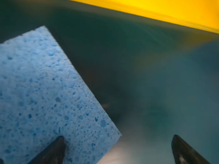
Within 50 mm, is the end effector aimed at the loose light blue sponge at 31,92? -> no
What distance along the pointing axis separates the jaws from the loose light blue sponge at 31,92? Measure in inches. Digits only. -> 0.3
